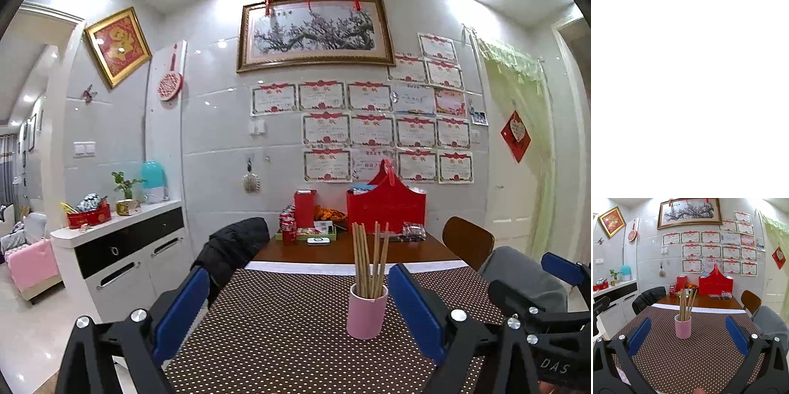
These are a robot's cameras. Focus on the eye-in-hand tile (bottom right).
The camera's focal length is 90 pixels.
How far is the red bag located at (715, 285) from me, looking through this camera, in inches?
Estimated at 40.5 inches.
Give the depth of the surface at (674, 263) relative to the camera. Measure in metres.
About 1.231 metres from the camera.
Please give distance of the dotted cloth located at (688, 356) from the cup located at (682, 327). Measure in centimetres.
It comes to 13.7 centimetres.
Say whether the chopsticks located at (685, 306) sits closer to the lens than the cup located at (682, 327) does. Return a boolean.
false
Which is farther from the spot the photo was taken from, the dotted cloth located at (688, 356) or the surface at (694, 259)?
The surface at (694, 259) is farther.
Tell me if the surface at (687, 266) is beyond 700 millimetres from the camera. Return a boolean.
true
